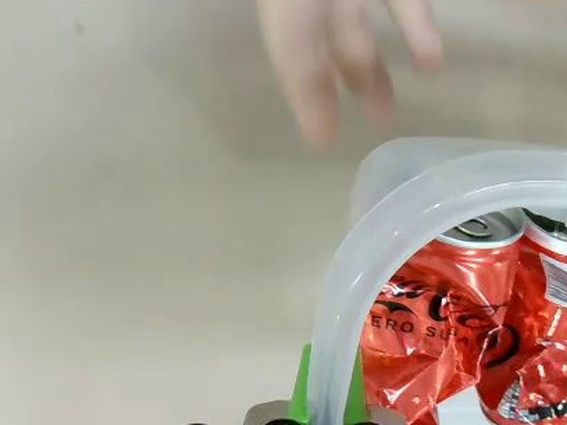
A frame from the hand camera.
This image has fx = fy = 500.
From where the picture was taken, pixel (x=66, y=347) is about 14 in away.
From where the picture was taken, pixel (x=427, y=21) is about 12 in away.
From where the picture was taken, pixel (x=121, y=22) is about 11 in away.
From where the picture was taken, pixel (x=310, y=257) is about 14 in away.
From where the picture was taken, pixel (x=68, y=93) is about 12 in away.
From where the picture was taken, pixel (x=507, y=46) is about 12 in away.
